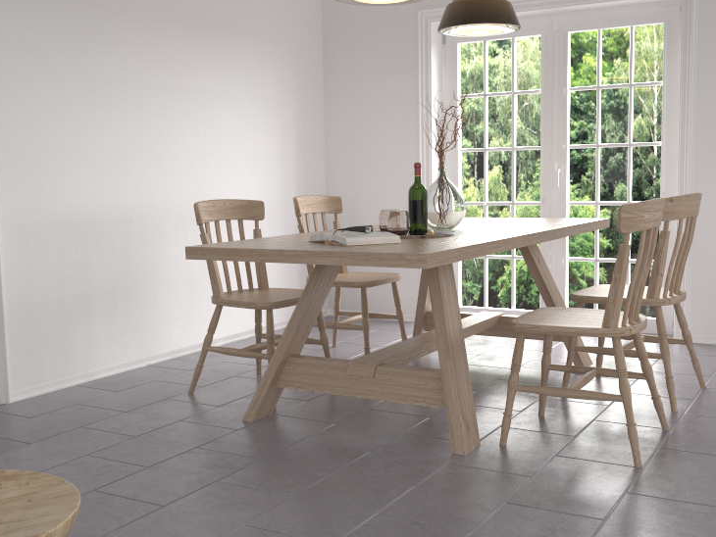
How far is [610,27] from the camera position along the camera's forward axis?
5.33 meters

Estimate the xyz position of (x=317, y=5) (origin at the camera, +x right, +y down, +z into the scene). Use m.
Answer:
(-0.28, -1.83, 6.06)

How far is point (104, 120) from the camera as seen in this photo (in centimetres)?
441

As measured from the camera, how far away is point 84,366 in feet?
14.3

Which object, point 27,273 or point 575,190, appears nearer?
point 27,273

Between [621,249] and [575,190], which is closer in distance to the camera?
[621,249]

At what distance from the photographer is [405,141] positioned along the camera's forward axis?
19.3ft

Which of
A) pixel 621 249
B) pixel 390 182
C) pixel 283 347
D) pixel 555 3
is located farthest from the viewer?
pixel 390 182

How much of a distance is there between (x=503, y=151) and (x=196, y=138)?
2034mm

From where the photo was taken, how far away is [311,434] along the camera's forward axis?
3.38 m

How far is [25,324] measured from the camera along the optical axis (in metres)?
4.04

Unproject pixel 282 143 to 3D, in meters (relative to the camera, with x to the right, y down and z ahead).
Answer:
(-0.50, -0.83, 5.76)

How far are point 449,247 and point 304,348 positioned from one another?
228 centimetres

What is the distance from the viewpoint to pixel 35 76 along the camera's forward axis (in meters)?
4.04

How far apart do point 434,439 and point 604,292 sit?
46.5 inches

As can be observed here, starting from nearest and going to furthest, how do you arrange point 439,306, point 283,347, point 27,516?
point 27,516, point 439,306, point 283,347

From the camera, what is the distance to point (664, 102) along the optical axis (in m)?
5.20

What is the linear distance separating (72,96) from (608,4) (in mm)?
3150

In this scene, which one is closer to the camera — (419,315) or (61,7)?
(61,7)

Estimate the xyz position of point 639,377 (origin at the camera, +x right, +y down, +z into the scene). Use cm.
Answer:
(108, 42, 332)

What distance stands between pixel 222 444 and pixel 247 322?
225 cm

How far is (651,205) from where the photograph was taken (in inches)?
117

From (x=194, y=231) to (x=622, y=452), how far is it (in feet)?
9.32
